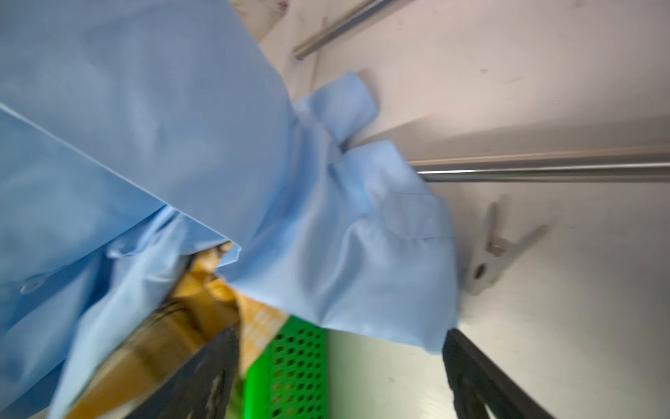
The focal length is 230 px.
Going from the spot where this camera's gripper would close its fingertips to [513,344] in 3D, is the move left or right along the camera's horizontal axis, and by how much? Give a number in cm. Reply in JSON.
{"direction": "right", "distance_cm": 10.3}

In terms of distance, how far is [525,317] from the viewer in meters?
0.14

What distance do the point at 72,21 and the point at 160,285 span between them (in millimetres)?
139

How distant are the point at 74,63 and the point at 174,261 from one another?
114 mm

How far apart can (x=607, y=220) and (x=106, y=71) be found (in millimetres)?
243

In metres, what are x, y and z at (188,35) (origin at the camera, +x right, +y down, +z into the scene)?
(-0.073, -0.079, 0.115)

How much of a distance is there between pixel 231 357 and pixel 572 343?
0.17 metres

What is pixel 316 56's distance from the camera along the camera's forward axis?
333 millimetres

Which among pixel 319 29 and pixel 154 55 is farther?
pixel 319 29

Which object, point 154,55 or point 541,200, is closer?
point 154,55

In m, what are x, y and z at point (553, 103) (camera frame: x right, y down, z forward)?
(0.133, -0.060, 0.144)

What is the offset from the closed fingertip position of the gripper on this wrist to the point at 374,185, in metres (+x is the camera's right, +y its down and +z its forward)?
(0.027, -0.066, 0.074)

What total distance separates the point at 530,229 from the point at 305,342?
7.14 inches

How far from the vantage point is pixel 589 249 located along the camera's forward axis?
0.12 m

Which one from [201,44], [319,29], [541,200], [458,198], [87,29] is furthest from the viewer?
[319,29]

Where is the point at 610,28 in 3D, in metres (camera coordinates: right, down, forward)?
(0.155, -0.095, 0.133)

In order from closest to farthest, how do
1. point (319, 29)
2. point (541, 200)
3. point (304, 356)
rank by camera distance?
1. point (541, 200)
2. point (304, 356)
3. point (319, 29)

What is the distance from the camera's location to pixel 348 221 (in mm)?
162

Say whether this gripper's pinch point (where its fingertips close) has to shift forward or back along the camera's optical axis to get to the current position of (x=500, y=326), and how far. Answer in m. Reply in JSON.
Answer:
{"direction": "forward", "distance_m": 0.048}

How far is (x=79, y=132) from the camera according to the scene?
9.3 cm

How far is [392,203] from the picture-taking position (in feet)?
0.53

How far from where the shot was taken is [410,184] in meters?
0.17

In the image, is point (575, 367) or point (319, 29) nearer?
point (575, 367)

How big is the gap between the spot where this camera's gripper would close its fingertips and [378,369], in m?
0.12

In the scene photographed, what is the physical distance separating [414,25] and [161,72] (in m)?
0.22

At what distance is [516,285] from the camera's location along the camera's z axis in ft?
0.46

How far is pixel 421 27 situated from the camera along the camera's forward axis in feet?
0.73
